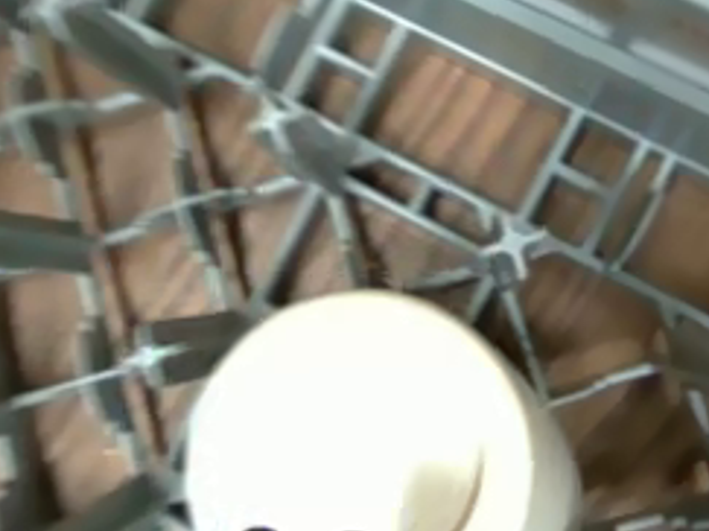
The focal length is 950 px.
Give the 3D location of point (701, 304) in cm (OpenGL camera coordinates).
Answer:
(9.5, -1.1, -26.6)

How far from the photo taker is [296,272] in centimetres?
27.2

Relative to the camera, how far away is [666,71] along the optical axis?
211mm

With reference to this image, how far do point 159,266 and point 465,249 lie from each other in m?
0.091

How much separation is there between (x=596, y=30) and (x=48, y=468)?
0.198m

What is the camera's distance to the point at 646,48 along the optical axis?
0.207 m

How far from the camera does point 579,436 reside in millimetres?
267

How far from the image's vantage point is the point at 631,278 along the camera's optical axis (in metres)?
0.253

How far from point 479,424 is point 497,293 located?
0.112 meters

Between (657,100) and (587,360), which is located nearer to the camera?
(657,100)

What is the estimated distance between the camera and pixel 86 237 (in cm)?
26.2

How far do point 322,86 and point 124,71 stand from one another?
6.3 centimetres

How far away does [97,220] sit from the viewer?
0.284 metres

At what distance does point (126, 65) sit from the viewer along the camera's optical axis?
23.0 centimetres

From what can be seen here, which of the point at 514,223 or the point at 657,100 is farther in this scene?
the point at 514,223

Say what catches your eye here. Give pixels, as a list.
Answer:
- small white cup [383,447]

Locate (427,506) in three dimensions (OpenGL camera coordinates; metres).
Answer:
(0.011, -0.037, -0.148)

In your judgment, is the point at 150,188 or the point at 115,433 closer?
the point at 115,433
